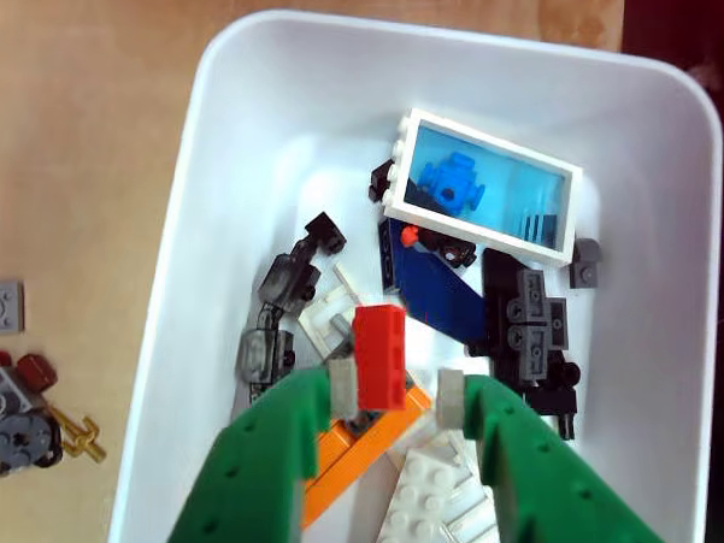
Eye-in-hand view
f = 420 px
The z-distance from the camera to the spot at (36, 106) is 24 centimetres.
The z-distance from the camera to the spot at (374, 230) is 23 centimetres.
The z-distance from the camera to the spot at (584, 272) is 22 centimetres.
